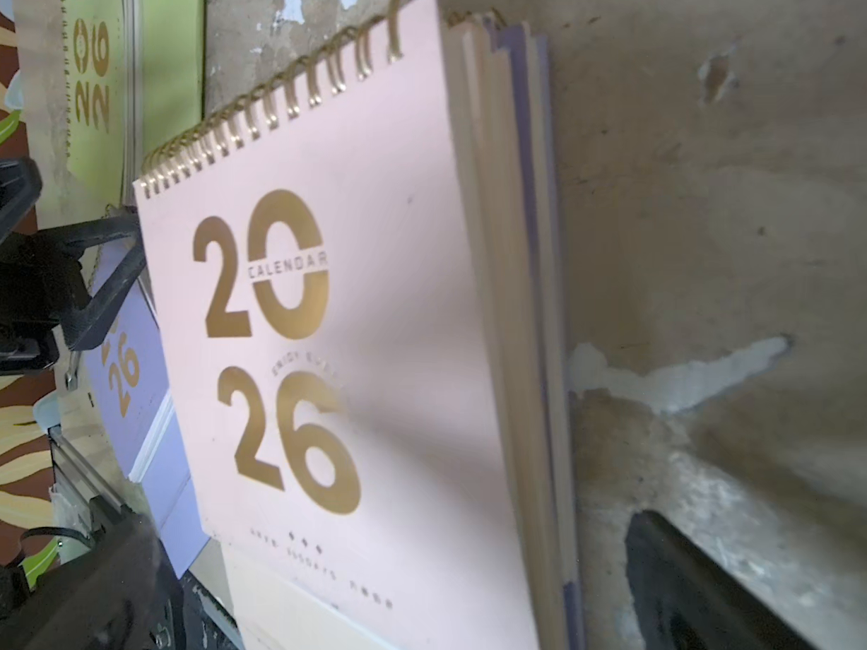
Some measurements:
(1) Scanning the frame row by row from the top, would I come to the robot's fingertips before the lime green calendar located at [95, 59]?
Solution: no
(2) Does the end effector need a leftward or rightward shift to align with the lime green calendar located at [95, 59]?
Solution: left
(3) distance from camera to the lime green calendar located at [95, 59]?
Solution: 12.9 inches
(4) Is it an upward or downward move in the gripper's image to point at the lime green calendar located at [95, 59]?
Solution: up
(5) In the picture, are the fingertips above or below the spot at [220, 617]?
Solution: above
